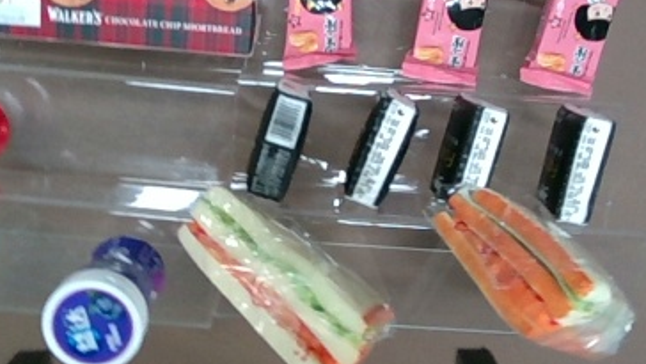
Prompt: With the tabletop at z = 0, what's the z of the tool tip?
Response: 43.9 centimetres

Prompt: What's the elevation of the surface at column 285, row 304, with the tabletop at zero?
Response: 22.4 centimetres

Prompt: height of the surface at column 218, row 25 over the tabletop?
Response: 11.1 centimetres

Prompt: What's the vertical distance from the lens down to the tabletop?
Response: 58.5 centimetres

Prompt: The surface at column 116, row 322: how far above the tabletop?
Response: 23.2 centimetres

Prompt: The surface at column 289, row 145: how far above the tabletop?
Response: 14.5 centimetres

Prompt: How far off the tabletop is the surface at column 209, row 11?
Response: 11.1 centimetres

